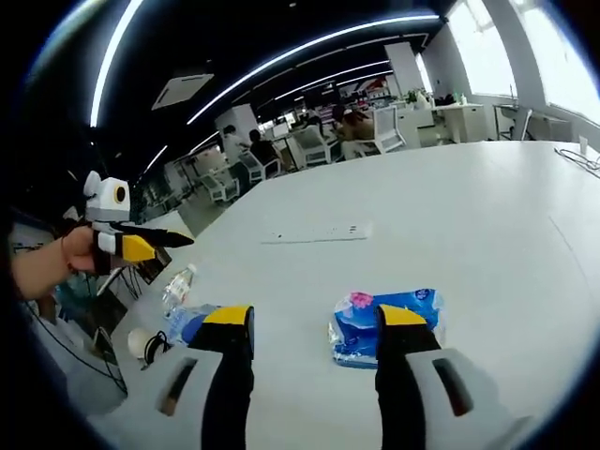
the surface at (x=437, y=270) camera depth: 256 mm
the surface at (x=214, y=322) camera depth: 77 mm
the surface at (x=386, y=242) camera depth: 359 mm
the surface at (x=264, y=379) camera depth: 199 mm
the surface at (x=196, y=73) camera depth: 2087 mm
